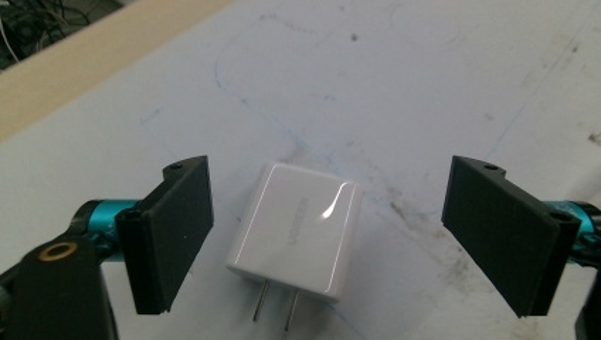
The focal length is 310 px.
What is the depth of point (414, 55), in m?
0.206
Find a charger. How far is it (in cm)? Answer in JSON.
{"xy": [291, 248], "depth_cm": 11.9}
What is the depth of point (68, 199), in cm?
15.9
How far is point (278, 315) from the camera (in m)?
0.133
